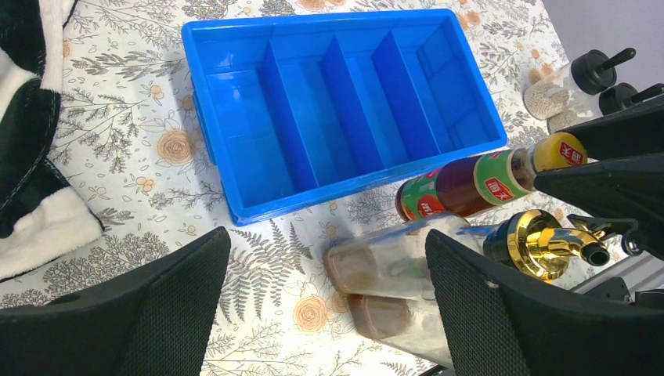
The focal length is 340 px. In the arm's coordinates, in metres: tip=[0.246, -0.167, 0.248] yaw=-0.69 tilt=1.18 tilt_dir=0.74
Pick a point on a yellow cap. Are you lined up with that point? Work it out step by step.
Yellow cap: pixel (559, 153)
Going straight down, the gripper lands at: (259, 266)
Error right in the image ~ 0.148 m
Error up in the image ~ 0.057 m
Image right, in the arm's axes = (cos(yaw), sin(yaw)) = (cos(-0.69), sin(-0.69)) = (0.771, -0.637)
Image up, in the arm's axes = (-sin(yaw), cos(yaw)) = (0.637, 0.771)
Move = error right * image right + error up * image up = 0.148 * (0.771, -0.637) + 0.057 * (0.637, 0.771) = (0.150, -0.050) m
Goal = tip + move = (0.246, -0.167) + (0.150, -0.050) = (0.396, -0.217) m
Distance to move = sqrt(0.150**2 + (-0.050)**2) = 0.158 m
Lined up (within 0.02 m)? 0.158 >= 0.02, so no
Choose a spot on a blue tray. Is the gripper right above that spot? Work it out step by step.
Blue tray: pixel (342, 99)
Going straight down, the gripper lands at: (259, 266)
Error right in the image ~ 0.087 m
Error up in the image ~ 0.206 m
Image right, in the arm's axes = (cos(yaw), sin(yaw)) = (cos(-0.69), sin(-0.69)) = (0.771, -0.637)
Image up, in the arm's axes = (-sin(yaw), cos(yaw)) = (0.637, 0.771)
Move = error right * image right + error up * image up = 0.087 * (0.771, -0.637) + 0.206 * (0.637, 0.771) = (0.198, 0.103) m
Goal = tip + move = (0.246, -0.167) + (0.198, 0.103) = (0.444, -0.064) m
Distance to move = sqrt(0.198**2 + 0.103**2) = 0.223 m
Lined up (within 0.02 m)? 0.223 >= 0.02, so no
